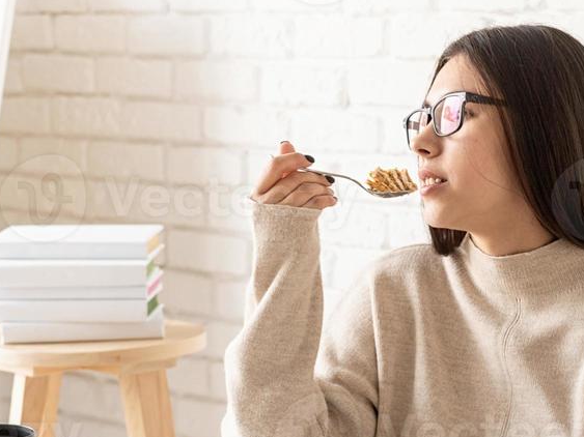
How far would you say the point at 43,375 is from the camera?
115 inches

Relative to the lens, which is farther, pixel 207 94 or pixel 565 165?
pixel 207 94

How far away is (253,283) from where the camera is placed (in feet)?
6.35

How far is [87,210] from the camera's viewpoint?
359cm

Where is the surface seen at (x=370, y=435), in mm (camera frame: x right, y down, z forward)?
(103, 282, 1981)

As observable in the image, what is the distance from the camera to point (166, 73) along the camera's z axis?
3.35 m

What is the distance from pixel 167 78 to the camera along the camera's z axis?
3353 millimetres

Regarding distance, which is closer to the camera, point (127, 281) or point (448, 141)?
point (448, 141)

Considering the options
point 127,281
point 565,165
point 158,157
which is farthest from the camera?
point 158,157

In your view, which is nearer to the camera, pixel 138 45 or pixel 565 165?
pixel 565 165

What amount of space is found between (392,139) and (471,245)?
0.95m

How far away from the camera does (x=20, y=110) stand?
371cm

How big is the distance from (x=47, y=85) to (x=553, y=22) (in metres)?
1.44

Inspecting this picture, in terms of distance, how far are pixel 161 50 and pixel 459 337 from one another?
5.17ft

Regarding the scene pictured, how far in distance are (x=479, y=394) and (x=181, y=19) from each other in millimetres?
1608

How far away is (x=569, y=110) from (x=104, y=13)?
1.80 m

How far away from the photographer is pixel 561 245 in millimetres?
1887

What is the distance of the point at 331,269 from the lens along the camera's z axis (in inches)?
120

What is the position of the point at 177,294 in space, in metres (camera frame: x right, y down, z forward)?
(-0.25, 0.17, 3.40)

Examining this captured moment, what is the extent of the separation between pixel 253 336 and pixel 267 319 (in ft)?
0.09

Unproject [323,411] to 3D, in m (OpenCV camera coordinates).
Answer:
(0.04, 0.24, 1.91)

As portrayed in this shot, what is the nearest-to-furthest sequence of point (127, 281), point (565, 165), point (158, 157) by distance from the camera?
point (565, 165) → point (127, 281) → point (158, 157)

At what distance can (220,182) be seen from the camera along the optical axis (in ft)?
10.8
